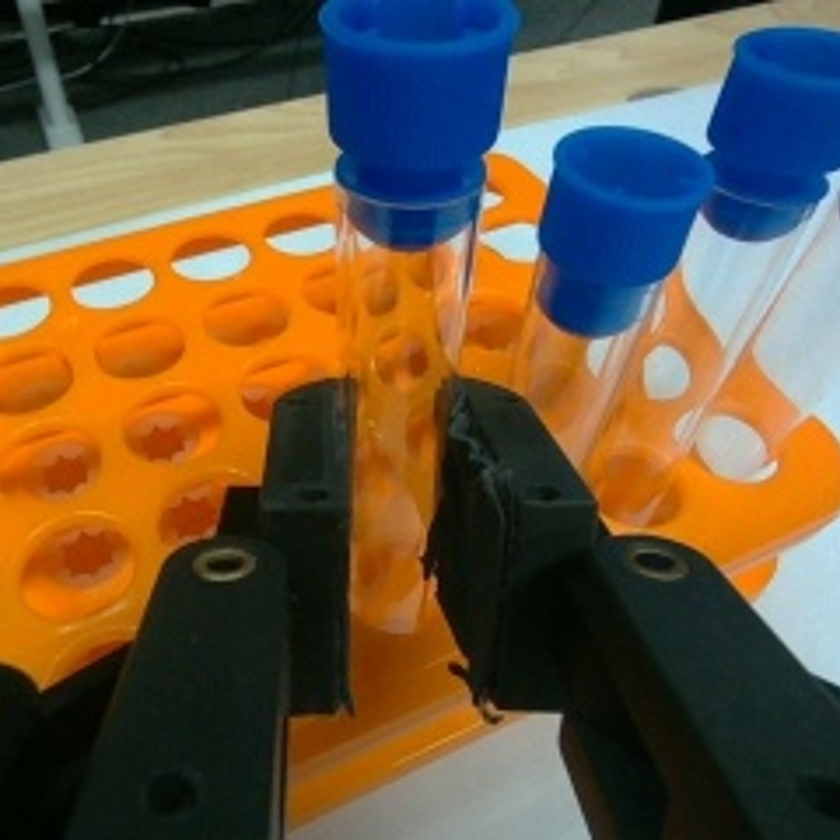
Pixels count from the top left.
**Sorting the image centre and the blue cap seen at x=635, y=183 by x ascending, which comes first, the object or the centre?**
The centre

**Would taping a card over the left half of the image leave the blue cap seen at x=635, y=183 mostly uncovered?**
Yes

